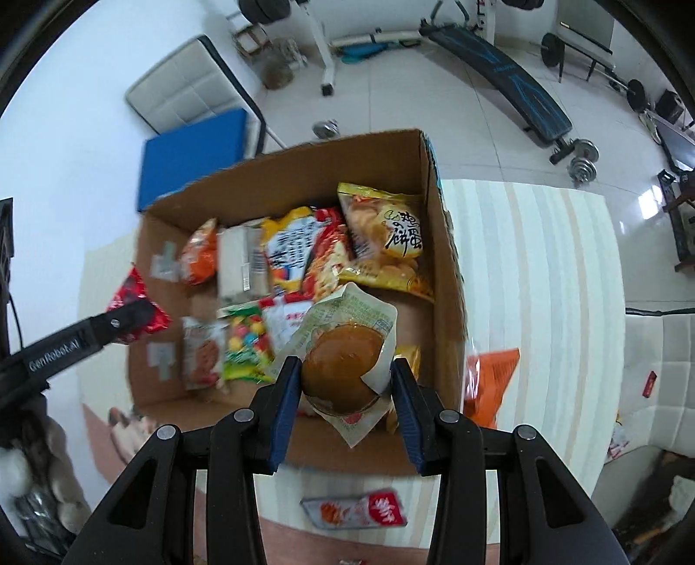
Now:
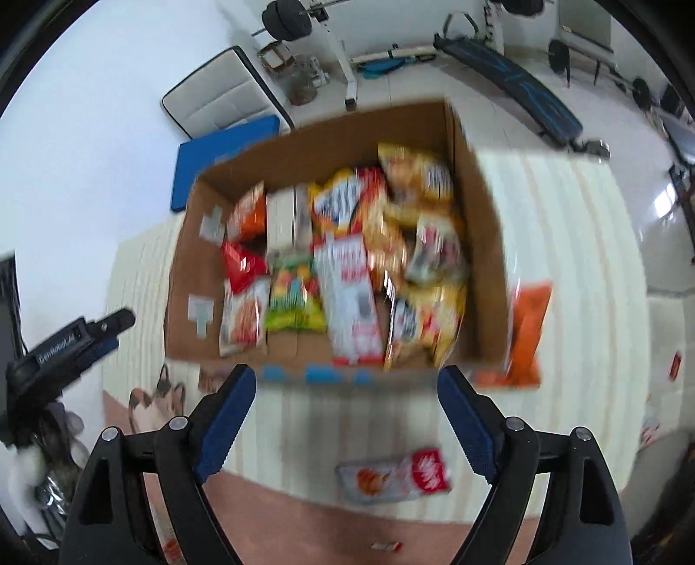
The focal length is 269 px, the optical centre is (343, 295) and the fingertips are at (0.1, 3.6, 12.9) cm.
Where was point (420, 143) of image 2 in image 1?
[388, 179]
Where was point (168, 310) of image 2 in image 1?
[128, 358]
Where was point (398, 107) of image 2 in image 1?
[365, 137]
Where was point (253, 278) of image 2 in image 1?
[209, 320]
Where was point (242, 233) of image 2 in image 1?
[195, 274]
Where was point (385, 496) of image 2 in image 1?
[347, 526]
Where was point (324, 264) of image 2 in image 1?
[275, 323]
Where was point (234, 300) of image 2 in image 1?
[194, 338]
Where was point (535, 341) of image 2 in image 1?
[497, 407]
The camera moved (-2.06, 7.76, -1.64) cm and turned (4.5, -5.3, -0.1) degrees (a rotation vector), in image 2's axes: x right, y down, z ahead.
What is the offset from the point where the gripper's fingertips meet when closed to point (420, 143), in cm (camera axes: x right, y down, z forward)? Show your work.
Same point in image 1: (388, 179)
Lens distortion: too large to triangulate
Estimated depth ~ 26.3 cm
Right of the camera ~ 8.8 cm
Down from the camera ~ -17.5 cm
From the fingertips = (right, down, depth) - fingertips = (8.8, -17.5, 26.3) - (0.1, 3.6, 12.9) = (8.7, -21.1, 13.4) cm
Would the fingertips close on that exact spot? no
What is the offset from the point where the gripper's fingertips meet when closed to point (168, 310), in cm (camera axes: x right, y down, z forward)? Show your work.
Same point in image 1: (128, 358)
Lens distortion: too large to triangulate
Estimated depth ~ 27.4 cm
Right of the camera ~ -21.0 cm
Down from the camera ~ 1.7 cm
From the fingertips = (right, down, depth) - fingertips = (-21.0, 1.7, 27.4) - (0.1, 3.6, 12.9) = (-21.1, -1.9, 14.5) cm
Would the fingertips close on that exact spot? no
